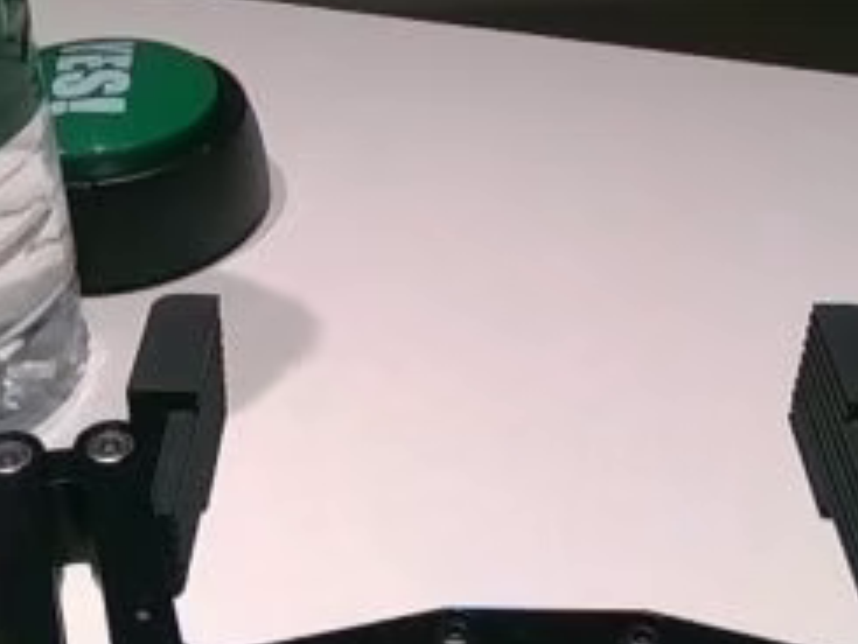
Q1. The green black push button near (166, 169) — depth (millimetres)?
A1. 337 mm

